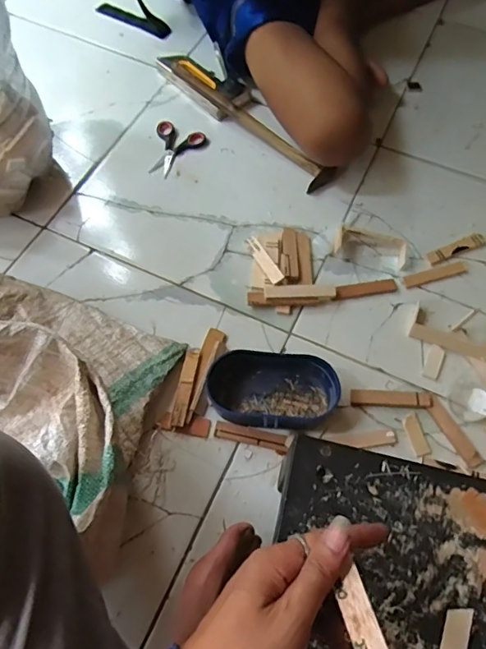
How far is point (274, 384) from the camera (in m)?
0.576
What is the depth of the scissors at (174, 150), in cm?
81.4
